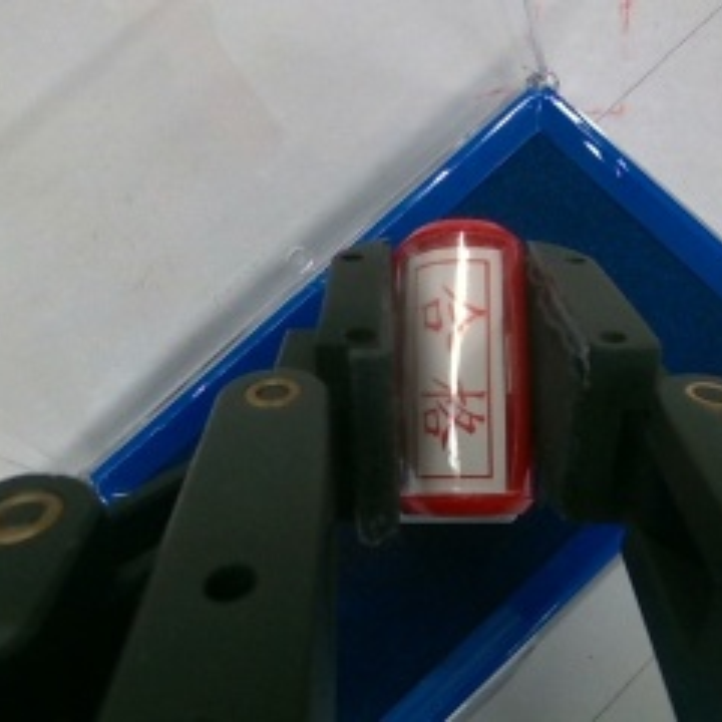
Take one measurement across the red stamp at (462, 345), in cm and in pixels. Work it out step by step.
True span ≈ 4.8 cm
Opposite edges: (459, 220), (468, 521)
Apparent span = √((468 − 459)² + (521 − 220)²) = 301 px
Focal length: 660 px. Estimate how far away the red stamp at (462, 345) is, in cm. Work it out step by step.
Distance from the camera = focal length × true span ÷ apparent span = 660 × 4.8 ÷ 301 = 10.5 cm
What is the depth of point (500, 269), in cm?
10.5
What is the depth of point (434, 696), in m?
0.122
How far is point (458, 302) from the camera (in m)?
0.102
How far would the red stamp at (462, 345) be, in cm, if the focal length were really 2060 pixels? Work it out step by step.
Distance from the camera = focal length × true span ÷ apparent span = 2060 × 4.8 ÷ 301 = 32.9 cm
